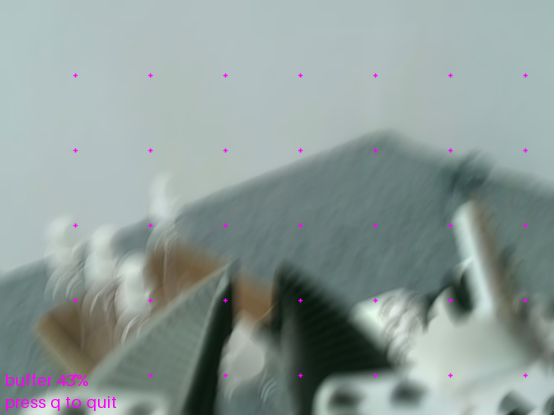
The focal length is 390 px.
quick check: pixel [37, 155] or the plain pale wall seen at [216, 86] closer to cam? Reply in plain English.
I'd say pixel [37, 155].
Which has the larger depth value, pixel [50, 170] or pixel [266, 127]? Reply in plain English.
The more distant is pixel [266, 127].
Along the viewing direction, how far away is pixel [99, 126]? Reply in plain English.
That's 0.479 meters.
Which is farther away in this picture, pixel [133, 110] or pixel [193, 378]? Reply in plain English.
Pixel [133, 110] is farther.
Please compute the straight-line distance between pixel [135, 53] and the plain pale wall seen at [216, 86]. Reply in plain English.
My estimate is 0.121 meters.
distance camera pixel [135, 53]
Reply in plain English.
Approximately 0.465 meters.
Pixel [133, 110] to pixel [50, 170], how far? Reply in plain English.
0.122 meters
